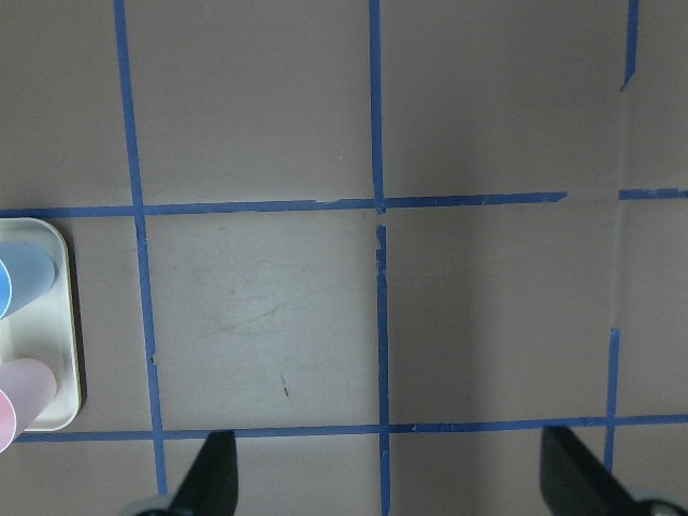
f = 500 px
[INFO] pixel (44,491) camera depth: 54.2 centimeters
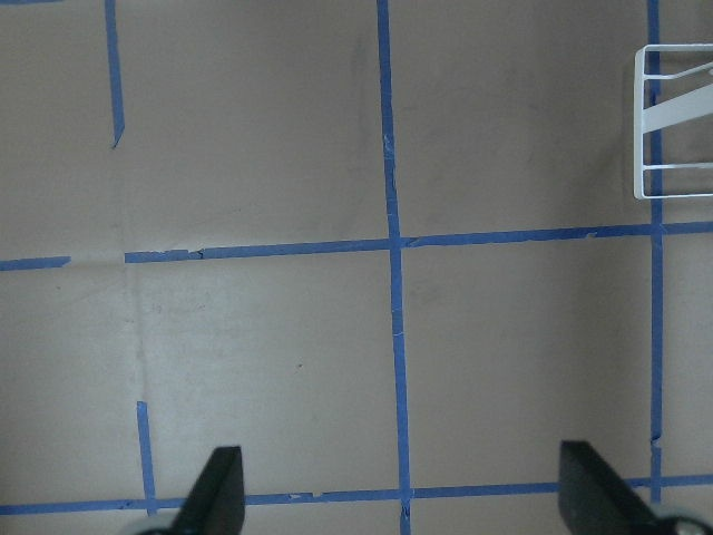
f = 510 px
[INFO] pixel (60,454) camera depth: 49.6 centimeters
